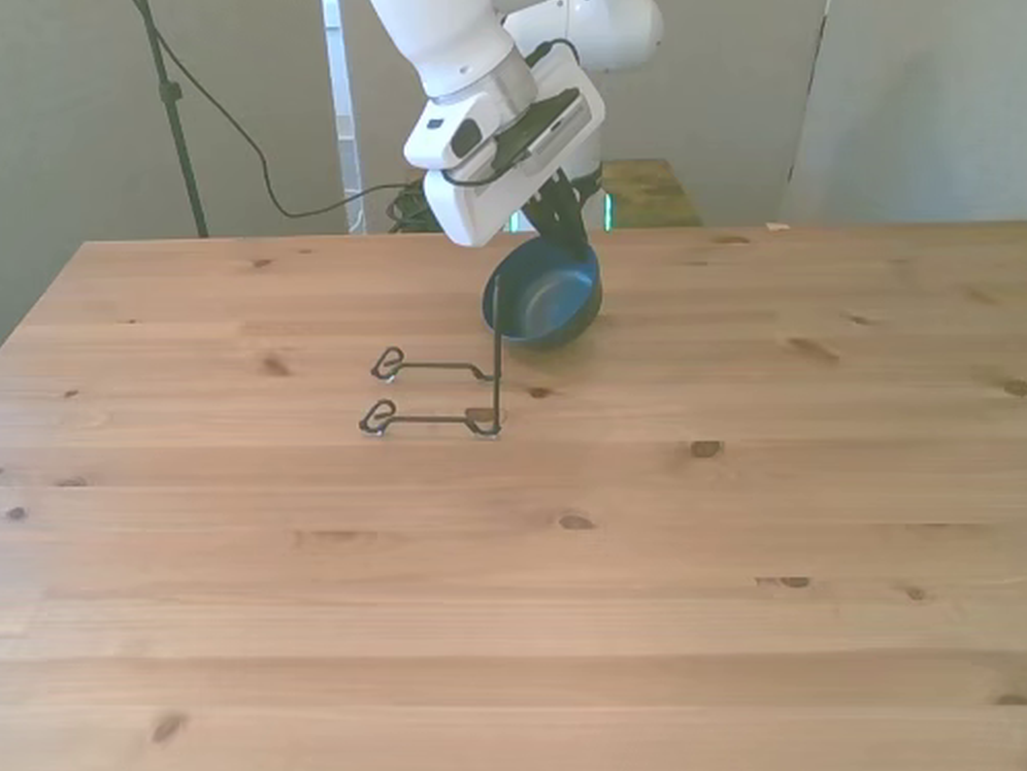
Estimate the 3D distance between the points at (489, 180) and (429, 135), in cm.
6.7
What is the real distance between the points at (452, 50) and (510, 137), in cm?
10.2
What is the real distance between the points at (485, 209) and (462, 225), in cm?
2.9
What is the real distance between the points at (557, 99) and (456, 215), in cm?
15.2
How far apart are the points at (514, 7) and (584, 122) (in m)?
0.127
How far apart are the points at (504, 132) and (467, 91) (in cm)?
5.4
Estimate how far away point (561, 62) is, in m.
0.735
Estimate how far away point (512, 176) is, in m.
0.723
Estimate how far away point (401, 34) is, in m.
0.652
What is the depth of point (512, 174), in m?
0.723
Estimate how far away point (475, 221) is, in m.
0.708
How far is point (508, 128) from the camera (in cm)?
70.0
